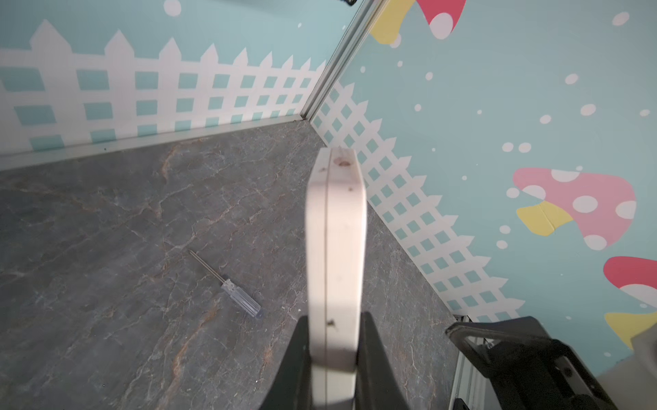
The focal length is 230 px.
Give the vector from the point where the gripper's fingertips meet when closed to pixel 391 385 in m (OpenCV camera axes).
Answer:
(0.017, -0.004, -0.033)

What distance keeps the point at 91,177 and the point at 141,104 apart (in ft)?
0.421

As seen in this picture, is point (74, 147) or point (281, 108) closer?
point (74, 147)

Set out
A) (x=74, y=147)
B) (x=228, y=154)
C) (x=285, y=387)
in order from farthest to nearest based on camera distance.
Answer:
(x=228, y=154)
(x=74, y=147)
(x=285, y=387)

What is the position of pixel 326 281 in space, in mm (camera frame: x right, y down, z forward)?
(-2, 20, 60)

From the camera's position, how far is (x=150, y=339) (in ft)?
0.909

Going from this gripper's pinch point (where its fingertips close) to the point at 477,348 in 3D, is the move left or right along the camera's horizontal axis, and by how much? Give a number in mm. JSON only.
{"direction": "right", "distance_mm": 128}

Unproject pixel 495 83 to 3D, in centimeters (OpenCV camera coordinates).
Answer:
(32.0, -21.1, 45.2)

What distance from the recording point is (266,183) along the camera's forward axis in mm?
489

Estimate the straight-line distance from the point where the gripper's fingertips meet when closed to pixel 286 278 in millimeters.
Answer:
337

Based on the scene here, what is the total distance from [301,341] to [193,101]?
486 mm

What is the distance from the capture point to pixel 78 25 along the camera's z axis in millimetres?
256

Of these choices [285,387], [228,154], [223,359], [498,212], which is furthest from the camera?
[498,212]

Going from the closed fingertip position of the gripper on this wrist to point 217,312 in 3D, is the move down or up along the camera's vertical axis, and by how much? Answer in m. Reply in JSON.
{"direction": "down", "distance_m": 0.102}

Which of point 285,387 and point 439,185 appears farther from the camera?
point 439,185

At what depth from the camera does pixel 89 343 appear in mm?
249

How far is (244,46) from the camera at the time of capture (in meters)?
0.412

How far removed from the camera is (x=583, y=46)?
0.373 meters

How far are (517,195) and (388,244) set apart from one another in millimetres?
301

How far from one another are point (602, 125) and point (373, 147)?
0.431 metres

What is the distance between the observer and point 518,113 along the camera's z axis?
0.446 meters

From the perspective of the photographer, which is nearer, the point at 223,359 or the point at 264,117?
the point at 223,359

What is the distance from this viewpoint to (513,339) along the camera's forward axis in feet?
0.610

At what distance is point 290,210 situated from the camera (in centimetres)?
48.8

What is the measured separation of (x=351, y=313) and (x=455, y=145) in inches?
21.94

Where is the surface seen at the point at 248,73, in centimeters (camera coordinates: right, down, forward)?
(-17.1, -23.6, 46.5)

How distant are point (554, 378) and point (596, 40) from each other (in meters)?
0.477
